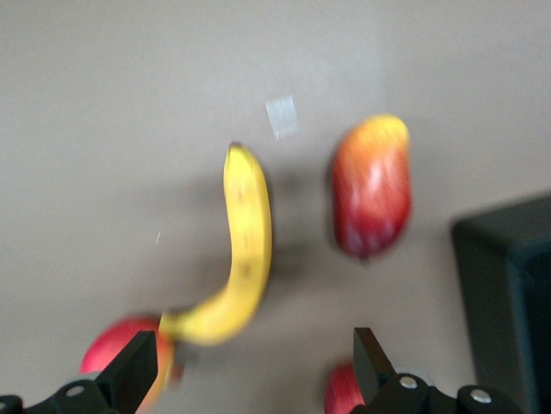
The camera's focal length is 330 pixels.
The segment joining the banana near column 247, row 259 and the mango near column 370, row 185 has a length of one hundred seventeen millimetres.
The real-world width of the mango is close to sixty-two millimetres.
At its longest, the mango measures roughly one hundred twelve millimetres.
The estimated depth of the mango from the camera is two hundred fifty-six millimetres.
